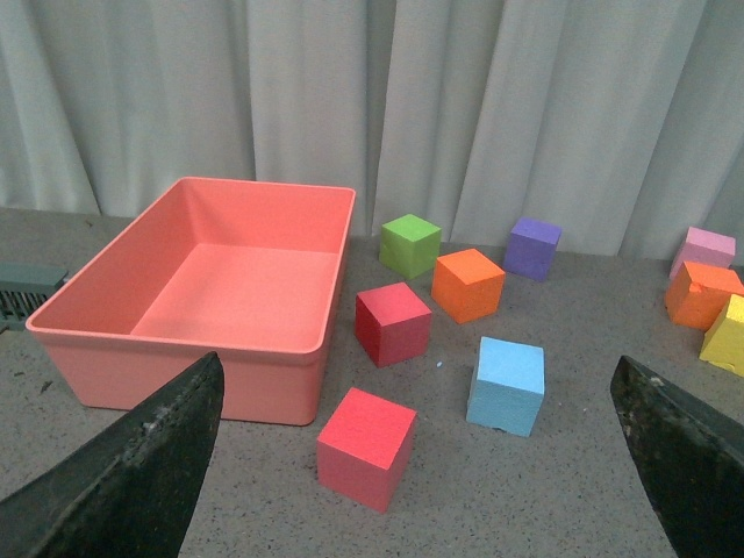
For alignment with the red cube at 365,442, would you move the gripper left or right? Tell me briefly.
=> Relative to the gripper, the red cube at 365,442 is on the left.
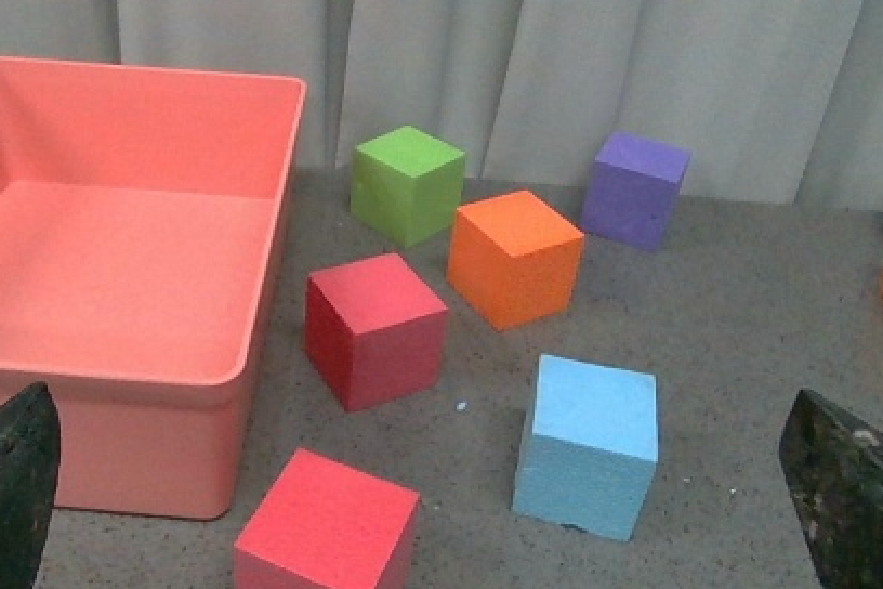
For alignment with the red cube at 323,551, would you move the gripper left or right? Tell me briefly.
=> Relative to the gripper, the red cube at 323,551 is on the left.
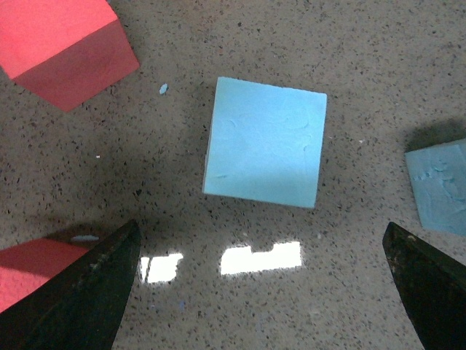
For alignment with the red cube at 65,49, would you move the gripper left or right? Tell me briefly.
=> Relative to the gripper, the red cube at 65,49 is on the left.
